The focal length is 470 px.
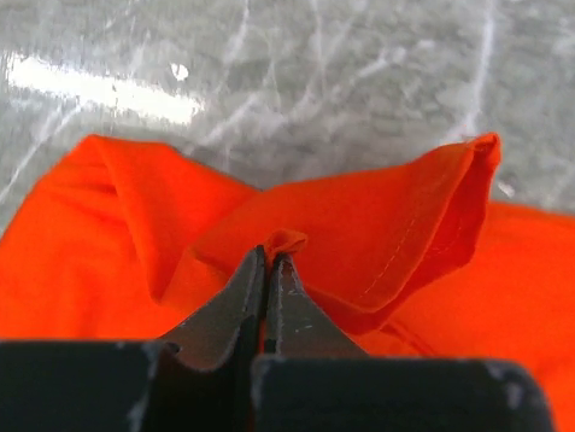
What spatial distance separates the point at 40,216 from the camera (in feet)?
0.675

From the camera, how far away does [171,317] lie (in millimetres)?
219

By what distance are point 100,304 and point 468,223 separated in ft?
0.556

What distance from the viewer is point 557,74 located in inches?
9.58

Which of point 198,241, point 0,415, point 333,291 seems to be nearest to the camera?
point 0,415

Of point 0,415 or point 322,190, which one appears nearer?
point 0,415

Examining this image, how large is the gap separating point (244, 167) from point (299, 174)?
2.7cm

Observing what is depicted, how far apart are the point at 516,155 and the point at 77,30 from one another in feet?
0.726

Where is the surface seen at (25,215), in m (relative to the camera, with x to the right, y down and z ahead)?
(-0.114, 0.000, 0.206)

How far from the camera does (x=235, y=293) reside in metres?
0.107

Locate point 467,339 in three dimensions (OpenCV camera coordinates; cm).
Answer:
(9.6, 6.6, 25.2)

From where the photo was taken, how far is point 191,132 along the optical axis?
216mm

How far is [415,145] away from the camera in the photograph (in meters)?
0.236

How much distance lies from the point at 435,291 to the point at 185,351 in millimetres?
196

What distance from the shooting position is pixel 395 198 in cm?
21.3

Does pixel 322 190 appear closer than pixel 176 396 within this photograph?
No

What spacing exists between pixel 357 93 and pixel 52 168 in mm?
144

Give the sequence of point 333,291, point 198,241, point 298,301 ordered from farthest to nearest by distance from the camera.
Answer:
point 198,241 → point 333,291 → point 298,301

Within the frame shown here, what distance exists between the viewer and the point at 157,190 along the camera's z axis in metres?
0.210

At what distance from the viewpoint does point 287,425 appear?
0.101 ft

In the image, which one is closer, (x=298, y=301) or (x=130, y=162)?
(x=298, y=301)

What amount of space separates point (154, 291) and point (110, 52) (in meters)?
0.106

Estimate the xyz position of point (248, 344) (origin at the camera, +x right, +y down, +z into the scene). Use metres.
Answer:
(-0.006, 0.022, 0.080)
